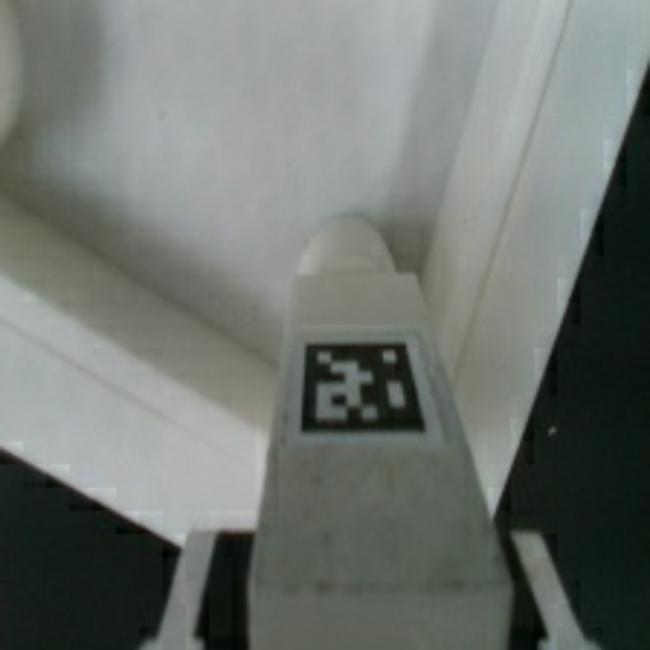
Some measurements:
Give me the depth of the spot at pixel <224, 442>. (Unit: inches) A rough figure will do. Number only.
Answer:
5
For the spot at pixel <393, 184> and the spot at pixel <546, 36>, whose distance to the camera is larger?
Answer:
spot at pixel <393, 184>
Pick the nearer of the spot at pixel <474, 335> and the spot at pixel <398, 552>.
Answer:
spot at pixel <398, 552>
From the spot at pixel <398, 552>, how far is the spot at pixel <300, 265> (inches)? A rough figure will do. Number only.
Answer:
3
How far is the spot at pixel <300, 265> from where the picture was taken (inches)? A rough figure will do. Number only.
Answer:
5
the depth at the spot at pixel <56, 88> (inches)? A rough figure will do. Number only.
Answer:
5
